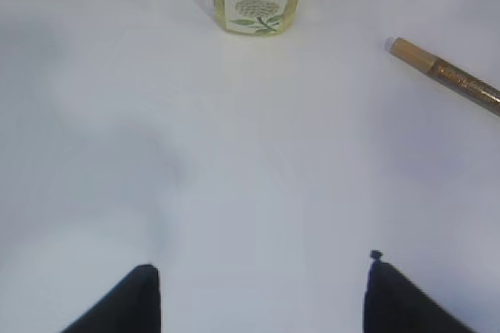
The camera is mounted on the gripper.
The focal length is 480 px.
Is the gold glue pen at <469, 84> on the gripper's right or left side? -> right
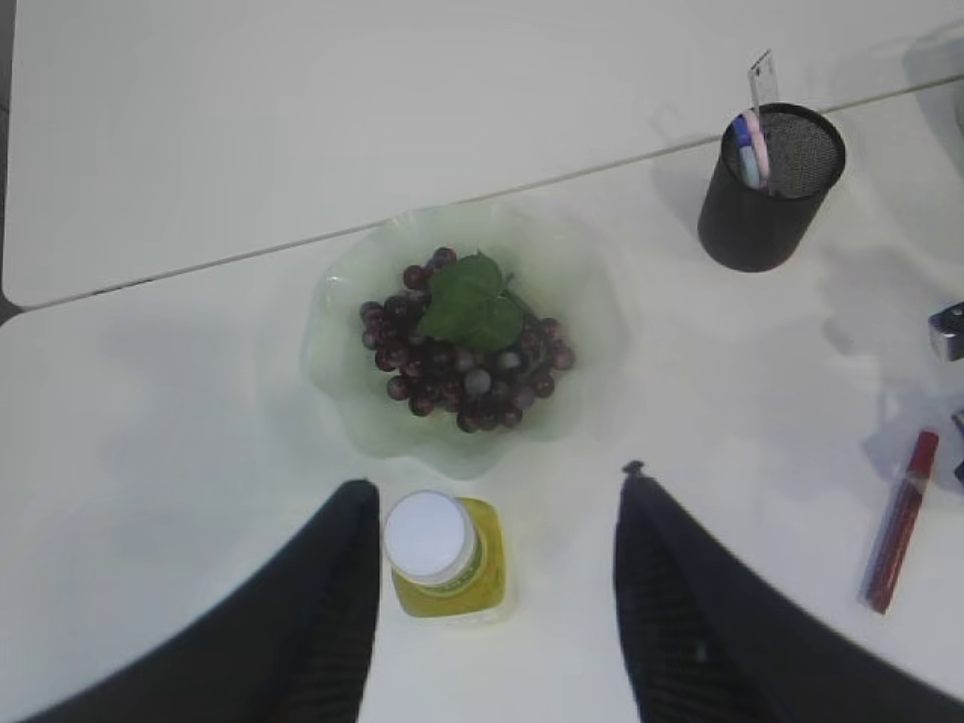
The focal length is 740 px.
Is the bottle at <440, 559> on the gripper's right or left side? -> left
